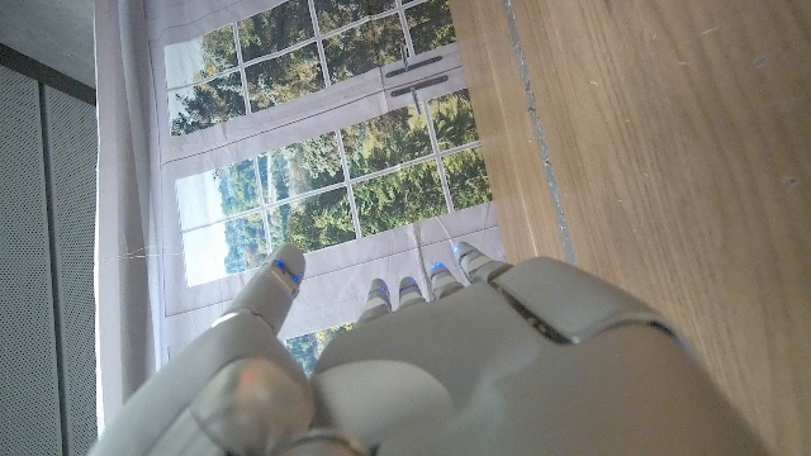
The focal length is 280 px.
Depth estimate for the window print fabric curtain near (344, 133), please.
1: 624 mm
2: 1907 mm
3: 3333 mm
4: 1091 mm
1: 624 mm
